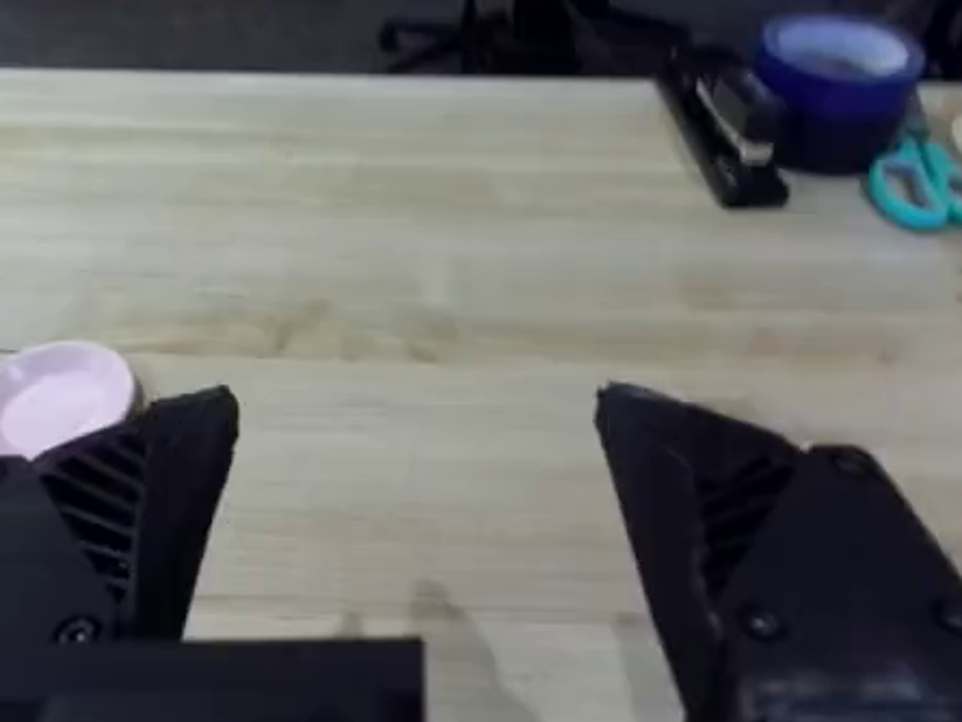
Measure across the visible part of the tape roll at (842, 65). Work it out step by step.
True size ≈ 10.9 cm
Edges: (839, 16), (839, 174)
Size in pixels = 174 − 16 = 158 px
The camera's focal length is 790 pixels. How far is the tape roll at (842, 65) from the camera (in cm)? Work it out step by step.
Distance from the camera = focal length × true size ÷ size in pixels = 790 × 10.9 ÷ 158 = 54.5 cm
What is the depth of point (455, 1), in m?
2.914
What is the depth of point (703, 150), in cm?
52.1
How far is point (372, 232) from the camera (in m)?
0.480
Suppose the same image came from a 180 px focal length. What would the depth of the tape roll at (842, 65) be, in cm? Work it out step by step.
Distance from the camera = focal length × true size ÷ size in pixels = 180 × 10.9 ÷ 158 = 12.4 cm
